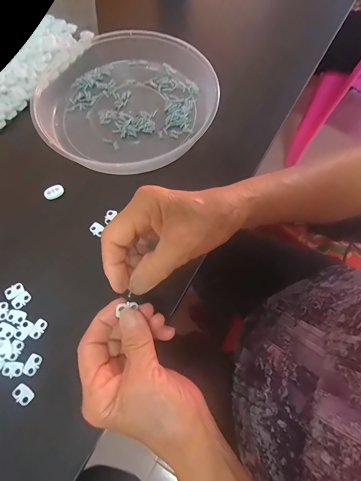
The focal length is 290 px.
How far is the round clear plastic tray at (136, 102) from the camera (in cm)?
39.6
